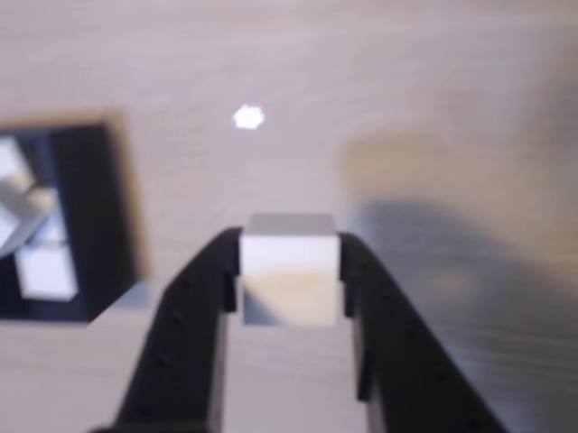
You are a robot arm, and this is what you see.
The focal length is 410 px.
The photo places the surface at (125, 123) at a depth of 8.0 inches.
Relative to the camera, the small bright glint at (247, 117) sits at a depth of 7.5 inches.
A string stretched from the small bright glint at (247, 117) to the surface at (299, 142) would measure 1.1 inches.
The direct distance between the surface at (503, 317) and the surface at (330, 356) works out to 3.7 inches.
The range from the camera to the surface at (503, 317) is 7.2 inches.
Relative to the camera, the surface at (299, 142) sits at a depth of 7.4 inches.
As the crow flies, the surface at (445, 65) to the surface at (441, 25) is 0.8 inches.
